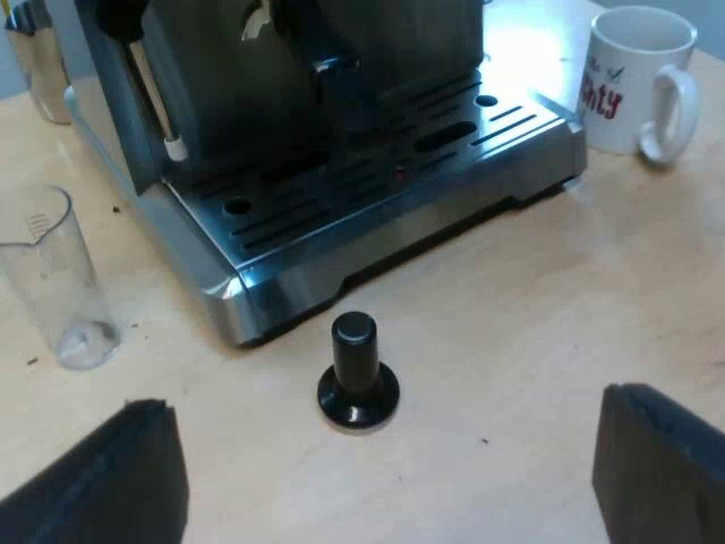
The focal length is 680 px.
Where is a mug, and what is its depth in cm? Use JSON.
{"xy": [634, 79], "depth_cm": 53.4}
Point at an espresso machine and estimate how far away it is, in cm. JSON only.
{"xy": [283, 68], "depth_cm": 48.0}
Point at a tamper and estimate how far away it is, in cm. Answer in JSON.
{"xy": [356, 368], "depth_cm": 37.6}
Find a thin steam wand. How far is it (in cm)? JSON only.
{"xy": [153, 96], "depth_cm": 42.7}
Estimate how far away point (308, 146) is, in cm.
50.6
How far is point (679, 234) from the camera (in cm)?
51.5
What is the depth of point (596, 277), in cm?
48.6
